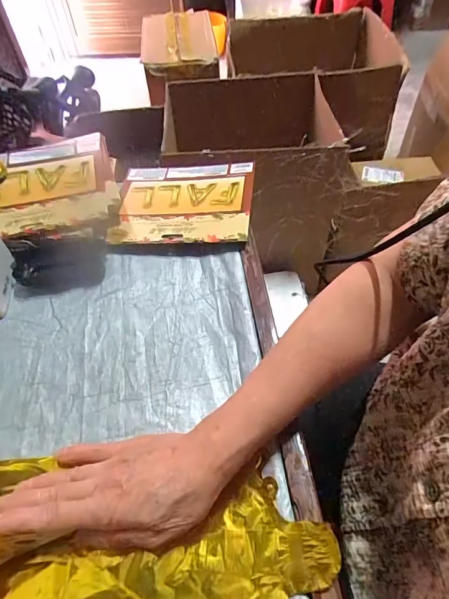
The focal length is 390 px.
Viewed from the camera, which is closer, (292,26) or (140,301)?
(140,301)

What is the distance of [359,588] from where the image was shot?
0.325 m

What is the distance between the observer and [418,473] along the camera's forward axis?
26.2cm

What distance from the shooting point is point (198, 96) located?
1278 millimetres

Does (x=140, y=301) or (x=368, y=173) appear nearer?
(x=140, y=301)

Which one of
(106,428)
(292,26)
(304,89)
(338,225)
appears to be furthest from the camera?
(292,26)

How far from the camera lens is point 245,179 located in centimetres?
55.2

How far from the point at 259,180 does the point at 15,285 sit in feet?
2.230

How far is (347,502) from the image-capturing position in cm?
35.7

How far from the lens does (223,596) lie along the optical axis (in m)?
0.284

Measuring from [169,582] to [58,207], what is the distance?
0.433 meters

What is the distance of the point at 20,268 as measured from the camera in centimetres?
48.4

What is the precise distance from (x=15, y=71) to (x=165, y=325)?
5.327 ft

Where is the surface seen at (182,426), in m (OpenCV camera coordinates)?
(-0.040, 0.119, 0.367)

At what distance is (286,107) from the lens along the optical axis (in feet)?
4.347

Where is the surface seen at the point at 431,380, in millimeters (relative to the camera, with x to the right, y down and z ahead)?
(147, 57, 276)

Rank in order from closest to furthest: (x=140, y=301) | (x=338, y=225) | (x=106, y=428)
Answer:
(x=106, y=428)
(x=140, y=301)
(x=338, y=225)

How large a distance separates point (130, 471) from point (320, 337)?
185 mm

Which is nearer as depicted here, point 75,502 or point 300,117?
point 75,502

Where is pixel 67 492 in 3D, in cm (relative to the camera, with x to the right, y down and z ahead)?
(-12.5, 15.4, 31.0)

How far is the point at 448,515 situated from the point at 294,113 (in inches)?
53.68

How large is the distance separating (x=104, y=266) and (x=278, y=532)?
0.352 meters

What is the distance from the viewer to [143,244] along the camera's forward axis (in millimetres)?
500
